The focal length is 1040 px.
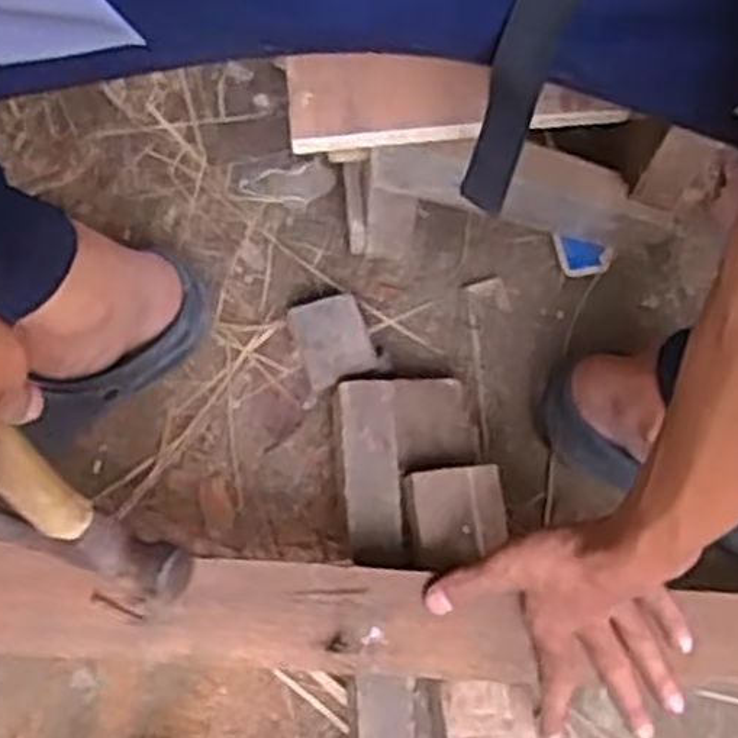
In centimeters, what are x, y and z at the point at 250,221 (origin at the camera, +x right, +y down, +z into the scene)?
(-9.6, -11.9, 82.9)

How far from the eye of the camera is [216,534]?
2.519 feet

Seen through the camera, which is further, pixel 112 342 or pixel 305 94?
pixel 112 342

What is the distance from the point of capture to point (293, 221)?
2.725ft

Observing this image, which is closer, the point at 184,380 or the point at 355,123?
the point at 355,123

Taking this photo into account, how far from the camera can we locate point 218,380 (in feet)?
2.59

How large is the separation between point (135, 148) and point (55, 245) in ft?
0.81

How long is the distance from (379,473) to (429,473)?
0.04 m

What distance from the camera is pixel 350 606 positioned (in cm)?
63.3

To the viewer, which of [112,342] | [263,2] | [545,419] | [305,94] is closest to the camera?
[263,2]

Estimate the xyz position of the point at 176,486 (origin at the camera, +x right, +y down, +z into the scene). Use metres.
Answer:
(-0.144, 0.087, 0.773)

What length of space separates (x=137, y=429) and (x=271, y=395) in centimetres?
10.4

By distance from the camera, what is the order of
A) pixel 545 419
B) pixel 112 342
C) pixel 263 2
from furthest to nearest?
pixel 545 419, pixel 112 342, pixel 263 2

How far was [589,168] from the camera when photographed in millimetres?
766

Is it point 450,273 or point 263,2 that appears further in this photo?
point 450,273

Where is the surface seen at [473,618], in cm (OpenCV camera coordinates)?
(6.3, 15.1, 64.0)

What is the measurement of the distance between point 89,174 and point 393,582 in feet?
1.39

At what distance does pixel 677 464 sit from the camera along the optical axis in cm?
47.3

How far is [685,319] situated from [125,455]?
1.452 ft

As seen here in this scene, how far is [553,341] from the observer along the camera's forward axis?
0.81m

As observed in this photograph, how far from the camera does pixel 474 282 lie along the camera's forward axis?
0.82 meters

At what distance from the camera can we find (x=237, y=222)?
829 mm

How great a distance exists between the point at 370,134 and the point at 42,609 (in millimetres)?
330
